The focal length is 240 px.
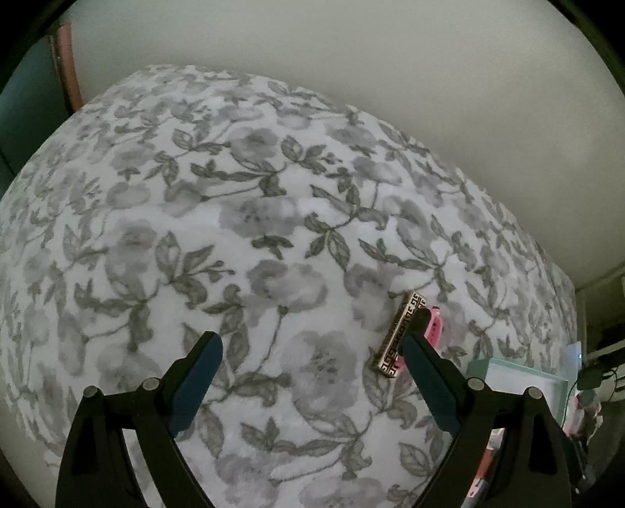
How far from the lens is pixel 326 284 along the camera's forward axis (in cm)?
21.0

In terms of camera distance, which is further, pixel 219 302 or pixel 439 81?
pixel 439 81

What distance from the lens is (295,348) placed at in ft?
0.60

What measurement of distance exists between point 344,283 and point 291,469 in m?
0.17

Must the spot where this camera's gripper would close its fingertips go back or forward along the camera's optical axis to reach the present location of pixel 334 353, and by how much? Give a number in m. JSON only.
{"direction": "forward", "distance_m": 0.058}

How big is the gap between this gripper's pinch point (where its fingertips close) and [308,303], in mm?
70

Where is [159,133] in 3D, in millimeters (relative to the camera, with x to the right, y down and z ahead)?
(-213, -190, 247)

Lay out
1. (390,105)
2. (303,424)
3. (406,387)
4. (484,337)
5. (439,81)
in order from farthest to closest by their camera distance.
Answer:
(390,105) → (439,81) → (484,337) → (406,387) → (303,424)

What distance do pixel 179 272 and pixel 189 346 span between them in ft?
0.21

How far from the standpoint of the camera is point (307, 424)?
161mm

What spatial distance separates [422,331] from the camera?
0.17 m

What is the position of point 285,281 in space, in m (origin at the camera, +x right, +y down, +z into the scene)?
(-0.022, 0.011, 0.204)

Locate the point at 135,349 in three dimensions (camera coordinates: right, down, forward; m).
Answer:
(-0.147, 0.067, 0.153)

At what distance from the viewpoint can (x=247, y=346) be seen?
177 mm

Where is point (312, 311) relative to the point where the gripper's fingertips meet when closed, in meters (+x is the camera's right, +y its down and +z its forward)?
(0.001, 0.001, 0.068)

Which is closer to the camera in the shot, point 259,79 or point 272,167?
point 272,167

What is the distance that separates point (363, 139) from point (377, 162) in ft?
0.16

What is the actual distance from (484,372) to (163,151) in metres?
0.44

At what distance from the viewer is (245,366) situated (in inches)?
6.71

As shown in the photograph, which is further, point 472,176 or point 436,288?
point 472,176

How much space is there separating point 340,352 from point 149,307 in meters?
0.17

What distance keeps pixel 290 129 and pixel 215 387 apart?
310mm

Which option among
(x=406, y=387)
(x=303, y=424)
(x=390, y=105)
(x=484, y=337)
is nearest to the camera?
(x=303, y=424)

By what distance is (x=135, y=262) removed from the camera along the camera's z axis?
0.18 m

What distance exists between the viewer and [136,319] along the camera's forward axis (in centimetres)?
16.2

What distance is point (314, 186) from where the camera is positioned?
0.25 meters

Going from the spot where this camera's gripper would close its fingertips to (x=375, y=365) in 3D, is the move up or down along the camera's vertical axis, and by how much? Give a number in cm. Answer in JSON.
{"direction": "down", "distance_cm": 4.6}
